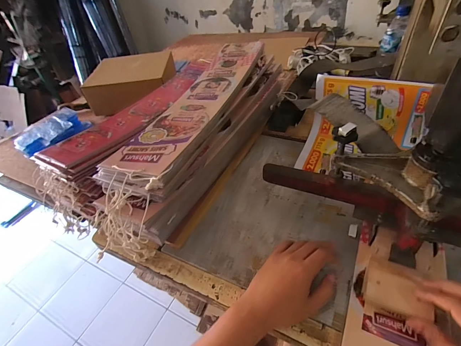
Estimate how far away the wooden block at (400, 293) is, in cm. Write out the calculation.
Opposite edges: (362, 293), (433, 305)
Real size ≈ 10.0 cm
Apparent size = √((433 - 362)² + (305 - 293)²) = 72 px
Focal length ≈ 260 px
Distance from the camera = focal length · real size / apparent size = 260 · 10.0 / 72 = 36.1 cm
